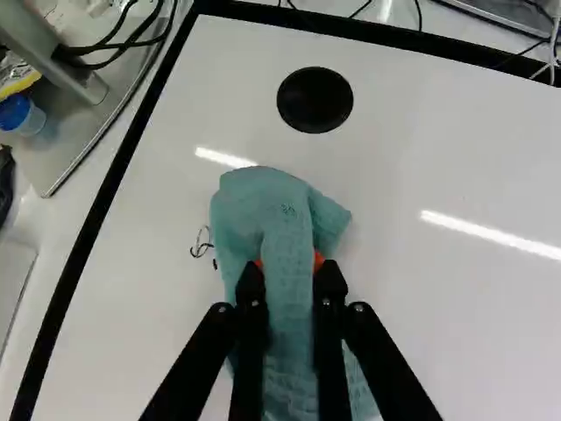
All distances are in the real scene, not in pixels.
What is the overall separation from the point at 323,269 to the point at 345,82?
229mm

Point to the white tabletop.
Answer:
(394, 158)

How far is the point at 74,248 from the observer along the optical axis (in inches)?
10.83

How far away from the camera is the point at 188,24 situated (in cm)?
33.4

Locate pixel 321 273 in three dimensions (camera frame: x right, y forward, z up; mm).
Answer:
(22, 139, -36)

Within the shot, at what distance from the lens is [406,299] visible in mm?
200

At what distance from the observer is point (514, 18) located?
243mm

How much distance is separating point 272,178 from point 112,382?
24.7cm

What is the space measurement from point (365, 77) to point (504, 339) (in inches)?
12.21

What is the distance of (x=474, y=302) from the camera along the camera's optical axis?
0.20 metres

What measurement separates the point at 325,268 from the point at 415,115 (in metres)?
0.22

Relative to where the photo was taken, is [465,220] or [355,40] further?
[355,40]

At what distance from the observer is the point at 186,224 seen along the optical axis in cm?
22.4

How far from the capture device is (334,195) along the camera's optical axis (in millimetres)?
224

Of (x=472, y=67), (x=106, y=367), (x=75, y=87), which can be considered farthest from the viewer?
(x=75, y=87)

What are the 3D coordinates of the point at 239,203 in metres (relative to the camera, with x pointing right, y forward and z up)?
(-0.037, 0.156, 0.011)

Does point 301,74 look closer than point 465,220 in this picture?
No

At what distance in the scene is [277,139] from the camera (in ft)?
0.79
